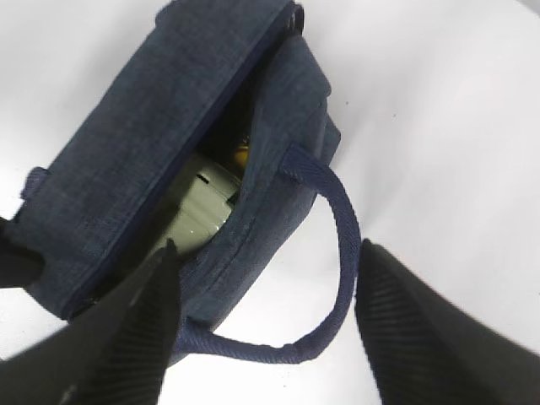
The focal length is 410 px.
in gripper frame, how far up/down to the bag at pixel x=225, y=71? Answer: 0.035 m up.
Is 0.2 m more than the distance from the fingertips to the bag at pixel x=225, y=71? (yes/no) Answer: Yes.
